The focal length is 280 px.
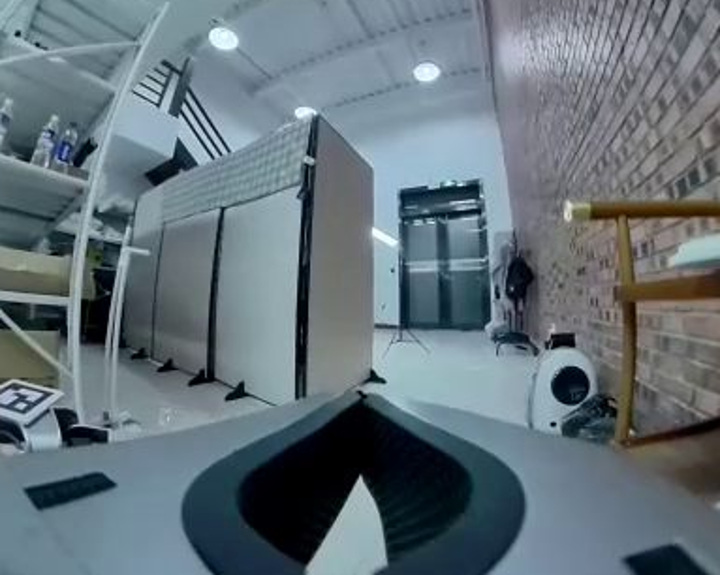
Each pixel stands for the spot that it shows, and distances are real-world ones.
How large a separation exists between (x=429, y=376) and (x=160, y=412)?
1910 millimetres

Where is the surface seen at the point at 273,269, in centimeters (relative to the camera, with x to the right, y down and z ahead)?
(-50.3, -9.9, 161.1)

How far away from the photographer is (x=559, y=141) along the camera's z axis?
144.1 centimetres

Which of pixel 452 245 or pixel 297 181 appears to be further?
pixel 452 245

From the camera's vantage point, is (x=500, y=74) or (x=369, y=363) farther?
(x=500, y=74)

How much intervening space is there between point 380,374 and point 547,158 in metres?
2.212

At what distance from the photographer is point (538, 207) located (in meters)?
2.372

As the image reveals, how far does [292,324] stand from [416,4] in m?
5.627

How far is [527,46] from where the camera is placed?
155.3 cm

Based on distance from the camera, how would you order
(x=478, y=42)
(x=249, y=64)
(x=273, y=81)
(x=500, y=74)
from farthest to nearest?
1. (x=273, y=81)
2. (x=249, y=64)
3. (x=478, y=42)
4. (x=500, y=74)

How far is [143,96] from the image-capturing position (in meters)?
2.716

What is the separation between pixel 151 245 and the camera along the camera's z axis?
247.1 centimetres

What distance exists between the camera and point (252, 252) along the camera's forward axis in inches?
68.00

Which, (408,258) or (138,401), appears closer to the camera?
(138,401)

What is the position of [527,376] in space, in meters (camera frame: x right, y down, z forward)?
(1.344, 0.752, 2.081)

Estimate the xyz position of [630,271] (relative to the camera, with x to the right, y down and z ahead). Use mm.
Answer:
(365, -11, 295)

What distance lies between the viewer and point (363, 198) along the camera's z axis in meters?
2.113

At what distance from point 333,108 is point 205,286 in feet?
21.945

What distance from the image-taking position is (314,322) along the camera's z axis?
155.6 cm

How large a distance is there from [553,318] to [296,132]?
7.901ft

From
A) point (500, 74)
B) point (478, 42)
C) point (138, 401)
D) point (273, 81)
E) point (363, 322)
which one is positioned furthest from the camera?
point (273, 81)

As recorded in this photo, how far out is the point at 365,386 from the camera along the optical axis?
80.43 inches

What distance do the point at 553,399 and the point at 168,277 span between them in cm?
284.9
